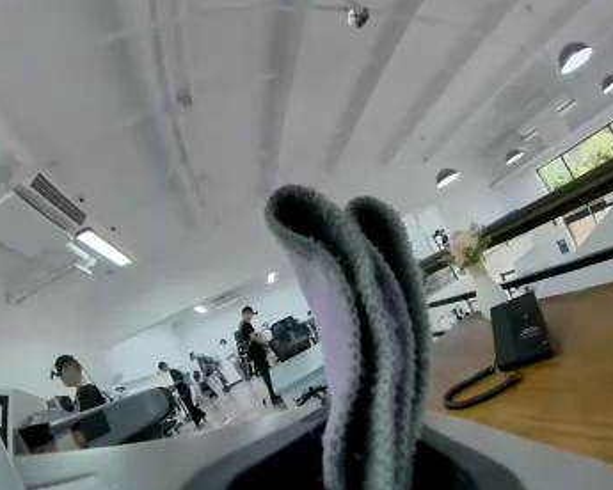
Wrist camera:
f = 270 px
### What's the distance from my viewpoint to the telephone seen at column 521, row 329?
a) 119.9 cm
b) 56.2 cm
b) 56.2 cm

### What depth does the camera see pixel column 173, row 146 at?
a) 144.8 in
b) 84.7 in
a) 144.8 in

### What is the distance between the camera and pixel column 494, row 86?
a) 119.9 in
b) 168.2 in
b) 168.2 in

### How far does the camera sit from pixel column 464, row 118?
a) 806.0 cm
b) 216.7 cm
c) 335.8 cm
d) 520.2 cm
d) 520.2 cm

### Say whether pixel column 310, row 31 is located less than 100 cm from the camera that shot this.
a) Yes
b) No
b) No

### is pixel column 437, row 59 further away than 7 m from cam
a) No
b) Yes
a) No

